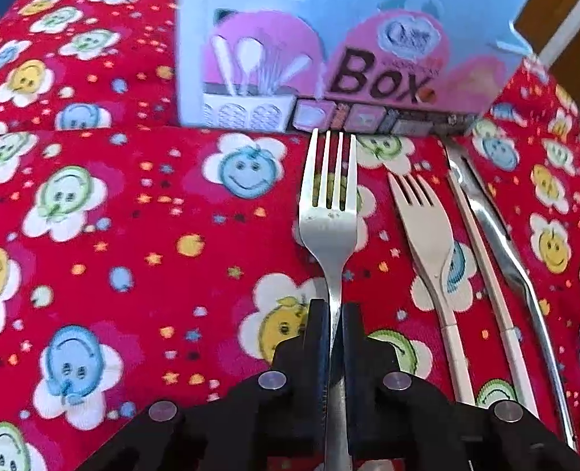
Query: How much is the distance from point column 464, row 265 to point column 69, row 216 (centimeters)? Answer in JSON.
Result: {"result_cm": 18.0}
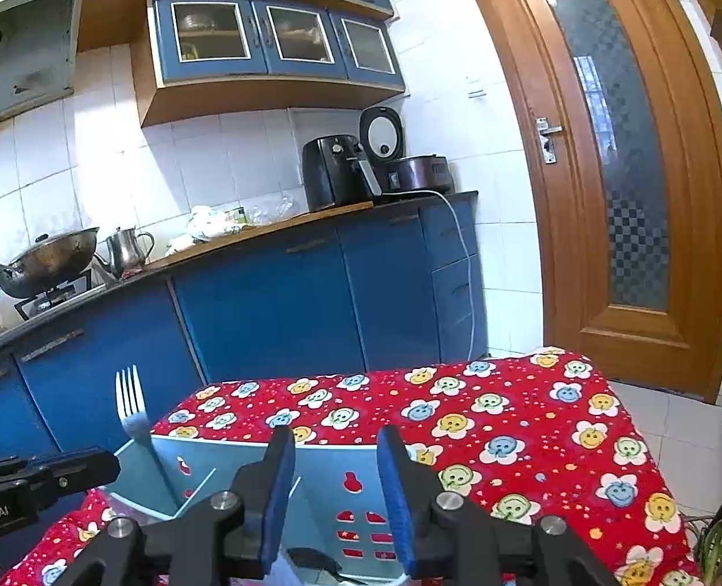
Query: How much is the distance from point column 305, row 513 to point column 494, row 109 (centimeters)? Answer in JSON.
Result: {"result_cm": 150.7}
